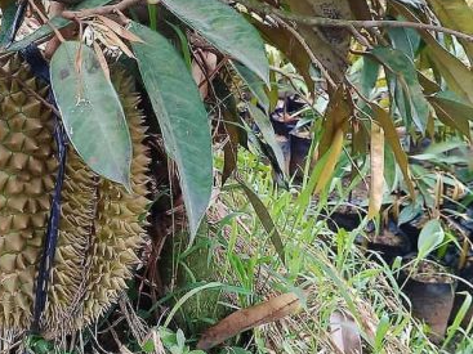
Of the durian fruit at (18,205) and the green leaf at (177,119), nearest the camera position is the green leaf.
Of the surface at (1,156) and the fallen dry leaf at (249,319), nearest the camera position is the surface at (1,156).
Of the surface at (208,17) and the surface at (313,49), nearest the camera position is the surface at (208,17).
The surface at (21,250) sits 960 millimetres from the camera.
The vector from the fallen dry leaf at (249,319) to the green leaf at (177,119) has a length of 426 millimetres.
